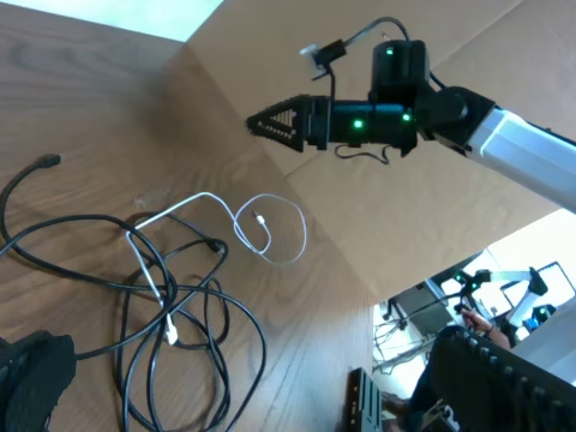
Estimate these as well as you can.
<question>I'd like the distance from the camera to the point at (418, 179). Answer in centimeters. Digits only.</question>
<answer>92.4</answer>
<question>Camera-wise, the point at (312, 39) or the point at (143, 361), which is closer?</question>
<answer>point at (143, 361)</answer>
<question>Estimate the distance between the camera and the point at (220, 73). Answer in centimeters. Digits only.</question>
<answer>93.3</answer>
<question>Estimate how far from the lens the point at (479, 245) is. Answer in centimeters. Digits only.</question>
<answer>94.7</answer>
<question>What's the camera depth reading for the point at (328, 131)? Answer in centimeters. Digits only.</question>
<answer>48.7</answer>
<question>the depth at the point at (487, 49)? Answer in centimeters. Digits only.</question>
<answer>81.8</answer>
